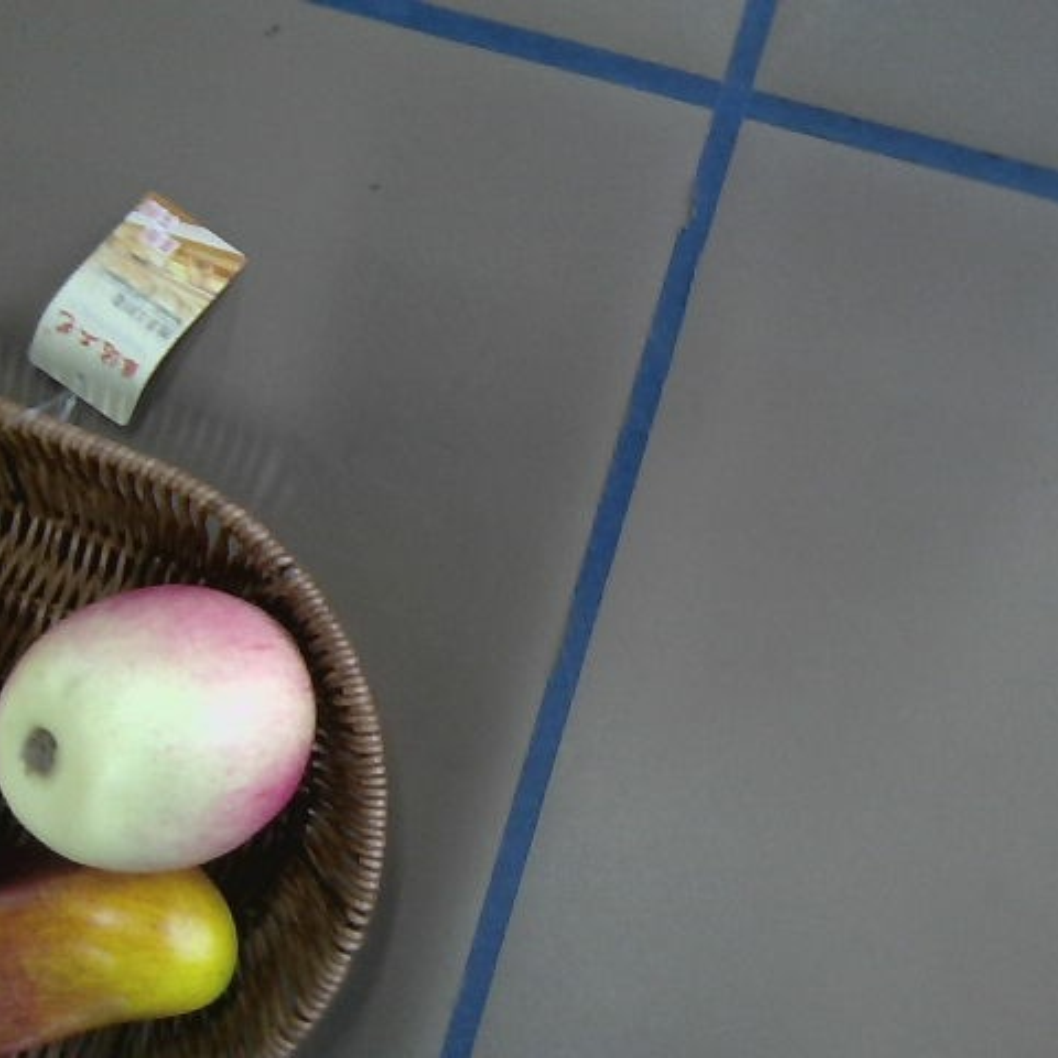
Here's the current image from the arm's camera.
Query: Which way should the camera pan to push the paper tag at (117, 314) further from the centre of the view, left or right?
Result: right
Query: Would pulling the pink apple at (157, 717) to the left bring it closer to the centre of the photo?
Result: no
